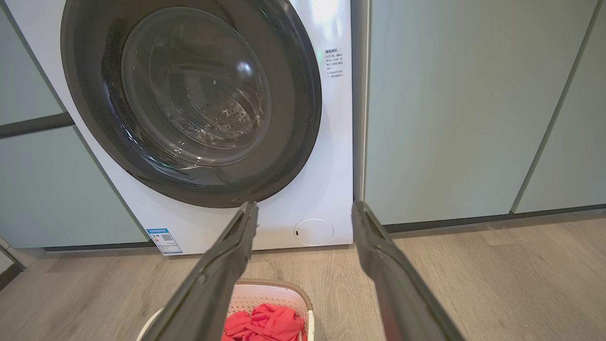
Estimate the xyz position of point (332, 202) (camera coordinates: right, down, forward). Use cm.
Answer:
(8.0, 8.6, 59.6)

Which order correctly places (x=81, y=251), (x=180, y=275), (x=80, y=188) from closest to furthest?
(x=80, y=188) < (x=180, y=275) < (x=81, y=251)

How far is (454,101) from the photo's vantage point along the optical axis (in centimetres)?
47.8

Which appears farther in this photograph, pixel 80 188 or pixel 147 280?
pixel 147 280

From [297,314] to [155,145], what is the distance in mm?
481

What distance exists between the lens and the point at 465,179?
579 mm

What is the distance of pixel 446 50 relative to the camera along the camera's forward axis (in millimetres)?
430

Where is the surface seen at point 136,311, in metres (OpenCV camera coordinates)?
(-0.444, 0.387, 0.612)

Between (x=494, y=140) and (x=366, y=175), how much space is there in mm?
303

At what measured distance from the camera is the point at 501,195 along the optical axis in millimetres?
608

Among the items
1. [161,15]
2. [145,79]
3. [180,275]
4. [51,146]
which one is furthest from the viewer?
[180,275]

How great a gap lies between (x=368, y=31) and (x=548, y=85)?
410mm

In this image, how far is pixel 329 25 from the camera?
1.311 ft

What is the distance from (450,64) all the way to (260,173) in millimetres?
440

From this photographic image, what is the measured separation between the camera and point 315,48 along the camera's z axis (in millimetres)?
412

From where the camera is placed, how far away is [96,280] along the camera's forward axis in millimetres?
721

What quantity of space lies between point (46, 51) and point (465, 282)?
1044mm

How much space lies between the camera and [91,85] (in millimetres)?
428

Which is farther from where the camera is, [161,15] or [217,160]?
[217,160]

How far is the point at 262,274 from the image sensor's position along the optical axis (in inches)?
26.12

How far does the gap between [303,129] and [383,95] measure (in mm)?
177

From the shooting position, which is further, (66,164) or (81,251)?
(81,251)

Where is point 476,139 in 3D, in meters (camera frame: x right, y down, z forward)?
(0.402, -0.068, 0.523)
